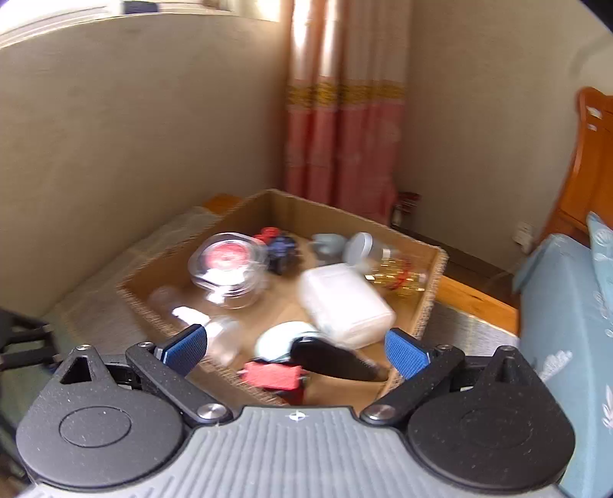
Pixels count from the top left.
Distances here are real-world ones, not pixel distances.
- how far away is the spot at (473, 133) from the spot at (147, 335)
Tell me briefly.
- About 48.5 in, straight-line.
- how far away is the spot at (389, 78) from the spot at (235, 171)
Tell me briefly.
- About 22.1 in, straight-line.
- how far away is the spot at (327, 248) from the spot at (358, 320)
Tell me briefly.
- About 4.4 in, straight-line.
